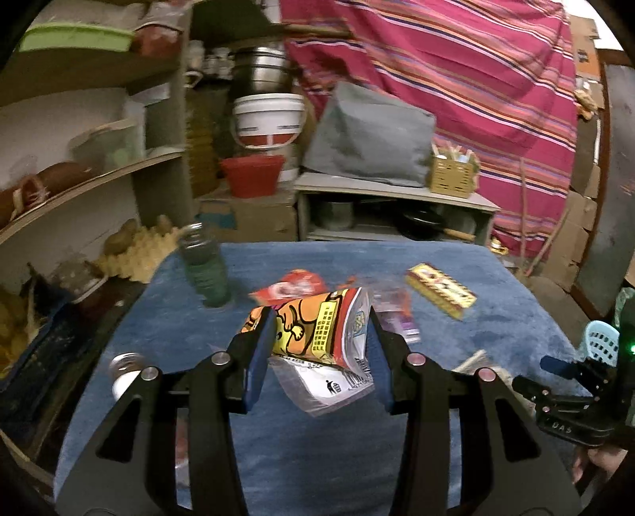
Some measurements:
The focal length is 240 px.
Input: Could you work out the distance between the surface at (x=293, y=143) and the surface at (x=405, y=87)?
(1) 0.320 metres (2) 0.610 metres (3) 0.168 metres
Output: 2
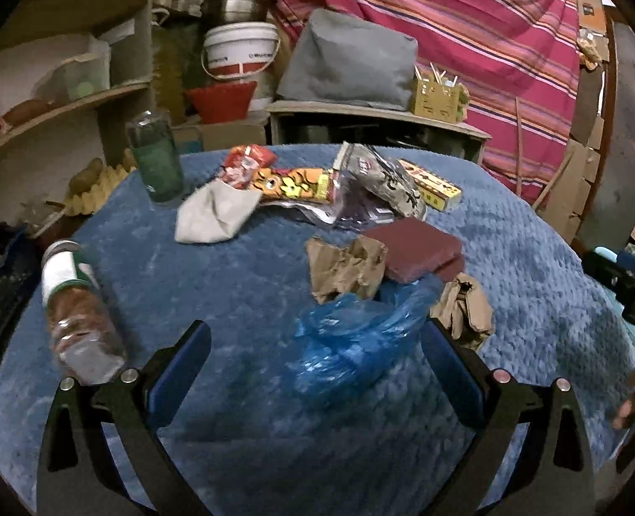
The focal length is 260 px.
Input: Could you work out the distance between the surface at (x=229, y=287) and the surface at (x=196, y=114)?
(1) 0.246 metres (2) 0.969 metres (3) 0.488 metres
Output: 2
